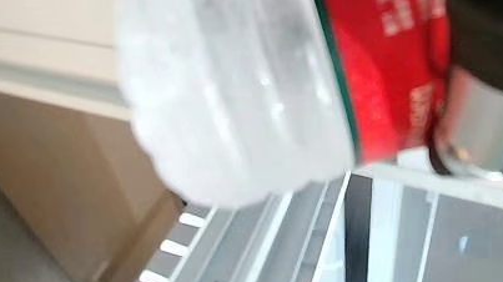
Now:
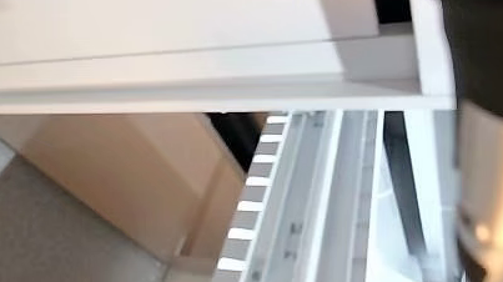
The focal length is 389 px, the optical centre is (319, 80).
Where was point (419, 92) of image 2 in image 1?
[394, 163]
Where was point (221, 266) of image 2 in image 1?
out of view
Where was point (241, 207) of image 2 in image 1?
[164, 248]
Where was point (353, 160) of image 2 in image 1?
[305, 221]
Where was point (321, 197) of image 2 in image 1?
[257, 257]
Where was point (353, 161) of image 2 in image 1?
[305, 222]
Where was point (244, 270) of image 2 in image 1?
out of view
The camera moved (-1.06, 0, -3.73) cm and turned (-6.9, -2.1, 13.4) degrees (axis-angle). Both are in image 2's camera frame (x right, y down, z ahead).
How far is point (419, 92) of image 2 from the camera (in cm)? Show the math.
Match in image 1: (394, 163)
Lens distortion: small
With the camera's turn undone = (394, 163) rotated by (6.9, 2.1, -13.4) degrees = (419, 95)
Shift in y = 95 − 92 = 3 px, too small to triangulate
Depth ≈ 34.3 cm
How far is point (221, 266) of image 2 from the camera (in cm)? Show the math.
Match in image 1: out of view, so can't triangulate
Depth ≈ 37.4 cm
